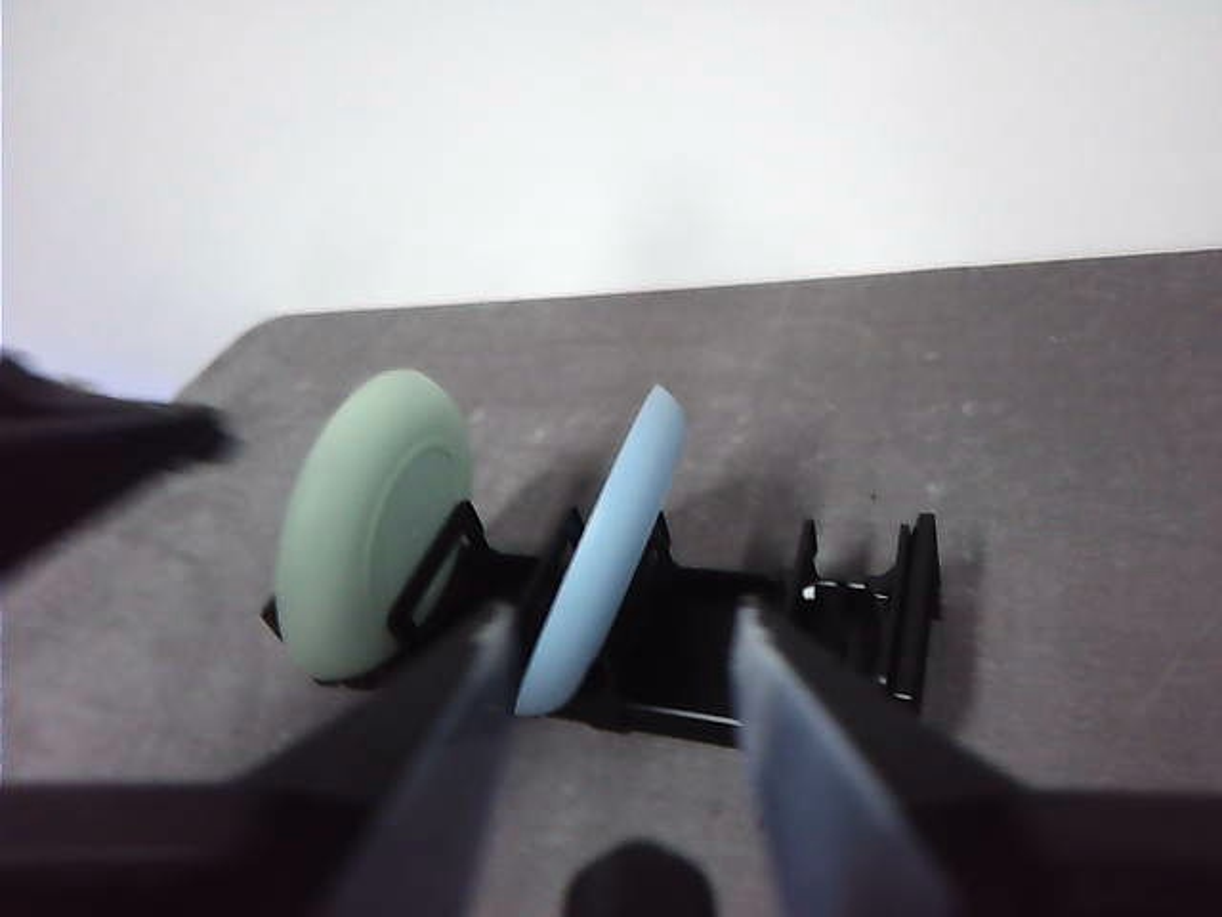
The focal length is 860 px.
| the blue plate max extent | 18 centimetres |
